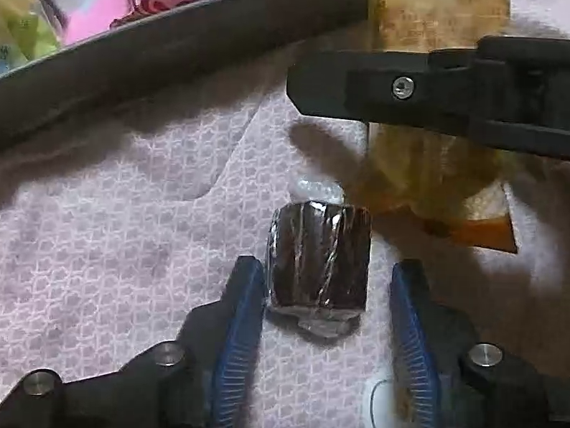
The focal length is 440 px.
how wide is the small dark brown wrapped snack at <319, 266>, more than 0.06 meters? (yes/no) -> no
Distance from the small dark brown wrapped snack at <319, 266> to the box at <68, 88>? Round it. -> around 0.08 meters
